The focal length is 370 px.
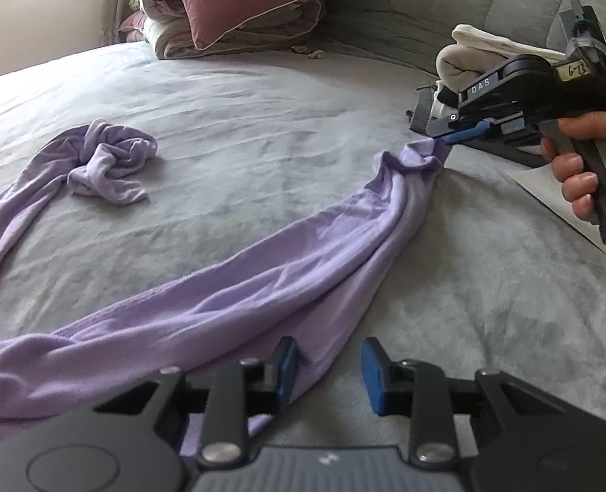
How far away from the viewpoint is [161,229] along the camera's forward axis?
0.230 meters

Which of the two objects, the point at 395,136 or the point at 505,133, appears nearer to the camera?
the point at 505,133

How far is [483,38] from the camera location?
34.4cm

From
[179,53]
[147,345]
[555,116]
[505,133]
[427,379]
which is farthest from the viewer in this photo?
[179,53]

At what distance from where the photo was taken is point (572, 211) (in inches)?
11.84

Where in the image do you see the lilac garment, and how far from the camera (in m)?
[244, 292], 0.181 m

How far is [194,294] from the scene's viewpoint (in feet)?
0.592

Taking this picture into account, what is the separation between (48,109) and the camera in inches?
18.66

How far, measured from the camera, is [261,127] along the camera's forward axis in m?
0.404

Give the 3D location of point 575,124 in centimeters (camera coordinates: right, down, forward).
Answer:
(18.7, -8.7, 19.1)

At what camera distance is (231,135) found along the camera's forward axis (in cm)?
37.8

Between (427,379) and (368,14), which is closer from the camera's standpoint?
(427,379)

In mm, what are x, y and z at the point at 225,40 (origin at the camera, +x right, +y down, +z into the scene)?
(-215, -550, 855)

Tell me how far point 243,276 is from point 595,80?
0.260 metres

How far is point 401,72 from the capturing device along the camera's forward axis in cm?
71.2

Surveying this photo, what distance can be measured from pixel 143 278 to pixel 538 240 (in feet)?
0.957

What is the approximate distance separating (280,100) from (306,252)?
34.9 cm

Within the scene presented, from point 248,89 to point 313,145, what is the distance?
8.98 inches
